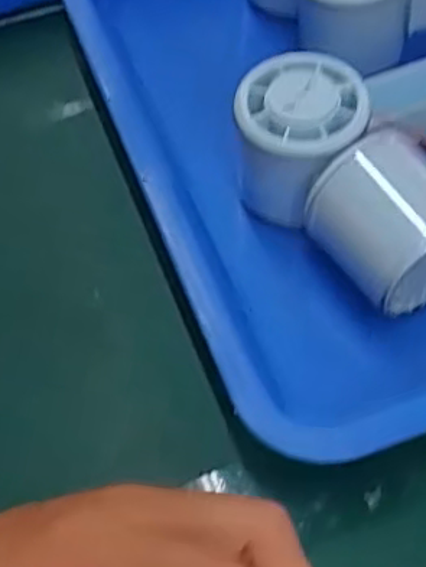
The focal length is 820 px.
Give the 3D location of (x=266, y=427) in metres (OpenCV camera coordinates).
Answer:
(0.020, 0.054, 0.306)

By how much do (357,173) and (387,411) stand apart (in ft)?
0.326

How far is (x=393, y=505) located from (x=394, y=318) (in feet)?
0.258

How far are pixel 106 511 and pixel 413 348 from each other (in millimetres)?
156

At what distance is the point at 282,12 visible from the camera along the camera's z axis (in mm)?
453

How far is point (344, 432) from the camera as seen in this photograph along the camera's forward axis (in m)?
0.305

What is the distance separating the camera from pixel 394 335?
0.343 metres

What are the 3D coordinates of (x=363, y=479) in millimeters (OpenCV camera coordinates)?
(60, 78, 324)

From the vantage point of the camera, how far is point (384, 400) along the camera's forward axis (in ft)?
1.035

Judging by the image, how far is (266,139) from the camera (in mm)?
346

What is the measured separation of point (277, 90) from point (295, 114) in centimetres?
1.9

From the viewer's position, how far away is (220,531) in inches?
8.82

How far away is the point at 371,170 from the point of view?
0.339 m

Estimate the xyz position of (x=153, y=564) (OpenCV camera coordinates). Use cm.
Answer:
(-1.6, 7.5, 21.4)

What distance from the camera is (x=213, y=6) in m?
0.477

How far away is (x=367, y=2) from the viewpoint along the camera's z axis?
0.396 m
